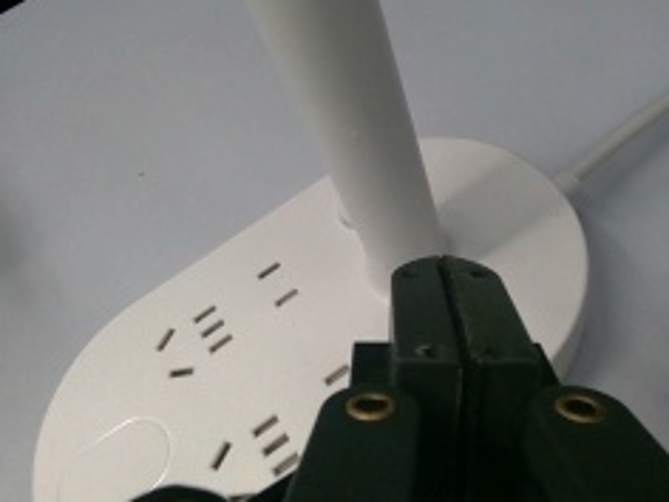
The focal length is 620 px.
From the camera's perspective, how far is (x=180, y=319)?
200 mm

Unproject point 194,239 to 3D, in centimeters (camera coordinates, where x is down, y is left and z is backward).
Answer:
(-0.5, 5.7, -25.8)

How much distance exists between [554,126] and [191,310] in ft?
0.495

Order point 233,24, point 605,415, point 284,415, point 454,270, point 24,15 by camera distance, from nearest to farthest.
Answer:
point 605,415, point 454,270, point 284,415, point 233,24, point 24,15

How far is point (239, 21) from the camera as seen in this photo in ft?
1.077

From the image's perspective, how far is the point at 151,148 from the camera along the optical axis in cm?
29.5

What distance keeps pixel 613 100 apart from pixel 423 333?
0.191 m

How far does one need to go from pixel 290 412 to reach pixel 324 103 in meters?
0.091

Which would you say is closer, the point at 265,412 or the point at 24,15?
the point at 265,412

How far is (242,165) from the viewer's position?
0.891 feet

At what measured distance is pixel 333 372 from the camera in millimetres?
174

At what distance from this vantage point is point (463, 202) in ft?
0.629

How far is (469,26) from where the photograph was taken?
27.7cm

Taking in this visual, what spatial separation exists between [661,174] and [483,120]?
0.071 metres

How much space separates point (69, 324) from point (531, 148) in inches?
7.68

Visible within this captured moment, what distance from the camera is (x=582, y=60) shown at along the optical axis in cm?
24.7

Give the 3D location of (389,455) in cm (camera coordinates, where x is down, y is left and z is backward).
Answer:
(2.0, -0.6, -6.1)

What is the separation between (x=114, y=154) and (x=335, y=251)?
0.155 meters

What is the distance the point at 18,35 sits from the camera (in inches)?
15.02

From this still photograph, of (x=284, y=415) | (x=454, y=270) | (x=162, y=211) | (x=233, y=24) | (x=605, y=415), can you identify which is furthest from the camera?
(x=233, y=24)

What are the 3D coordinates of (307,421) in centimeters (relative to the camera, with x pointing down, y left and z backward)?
(4.7, 0.7, -16.9)

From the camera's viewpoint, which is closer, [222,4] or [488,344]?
[488,344]

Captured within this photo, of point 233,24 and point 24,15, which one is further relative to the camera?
point 24,15
